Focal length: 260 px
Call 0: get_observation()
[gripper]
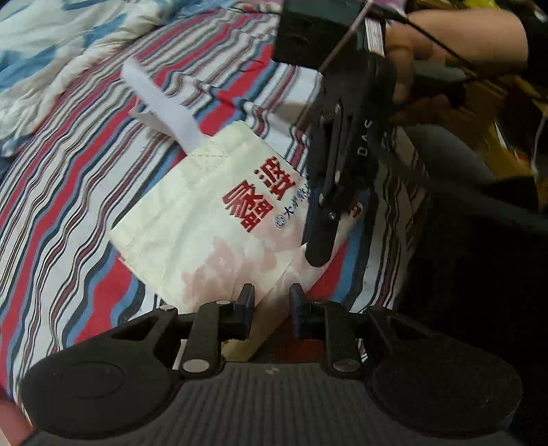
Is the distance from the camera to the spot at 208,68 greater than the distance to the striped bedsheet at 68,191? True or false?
True
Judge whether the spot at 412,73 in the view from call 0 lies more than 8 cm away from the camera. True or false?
True
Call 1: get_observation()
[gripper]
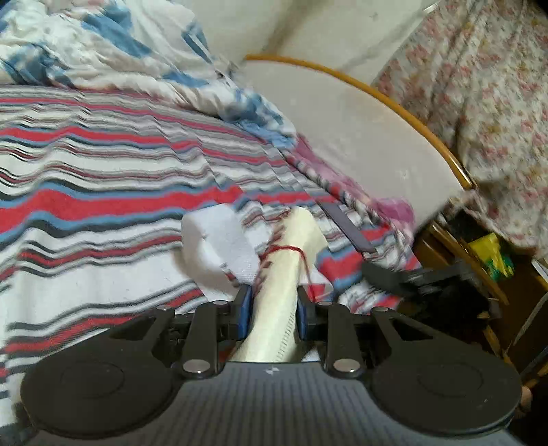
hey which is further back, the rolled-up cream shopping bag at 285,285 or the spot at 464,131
The spot at 464,131
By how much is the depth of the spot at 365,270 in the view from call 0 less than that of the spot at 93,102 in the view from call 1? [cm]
18.2 cm
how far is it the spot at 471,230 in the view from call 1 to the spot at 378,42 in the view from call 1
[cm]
106.2 cm
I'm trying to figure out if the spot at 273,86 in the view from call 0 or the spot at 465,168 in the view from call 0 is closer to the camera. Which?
The spot at 465,168 in the view from call 0
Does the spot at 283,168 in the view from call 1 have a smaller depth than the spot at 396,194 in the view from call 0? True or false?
False
